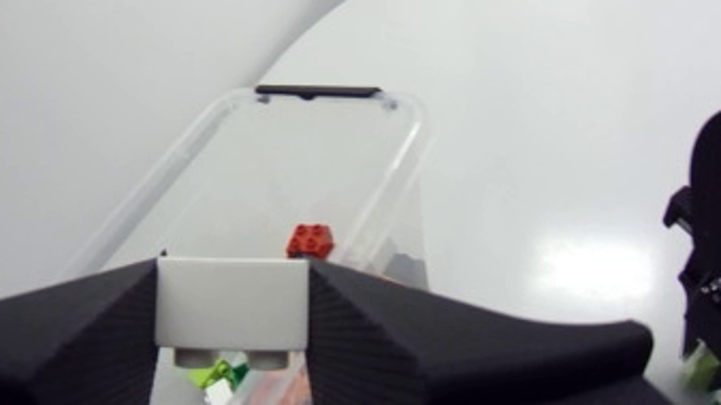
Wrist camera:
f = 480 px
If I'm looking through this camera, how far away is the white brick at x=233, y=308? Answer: 3.6 in.
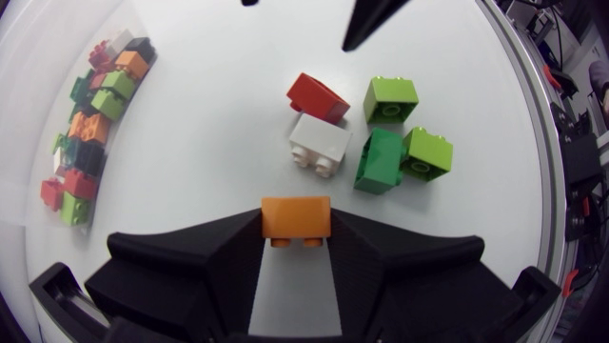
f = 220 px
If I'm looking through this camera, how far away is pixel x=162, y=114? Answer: 6.9 in.
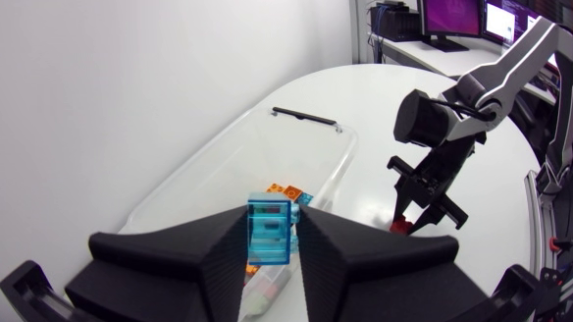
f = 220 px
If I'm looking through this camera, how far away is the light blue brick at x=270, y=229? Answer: 3.8 in.
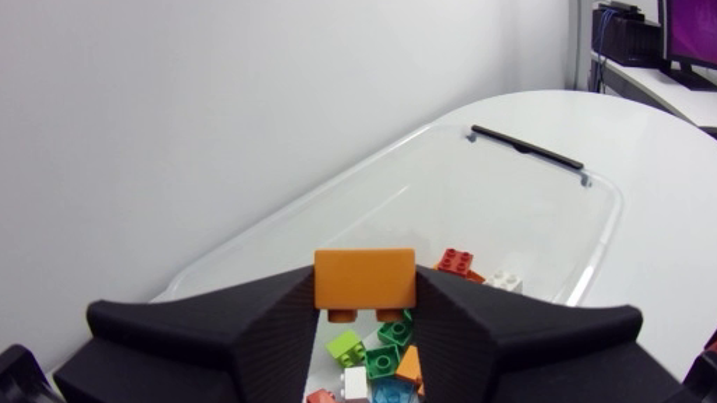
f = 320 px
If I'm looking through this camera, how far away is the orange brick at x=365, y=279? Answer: 3.7 in.
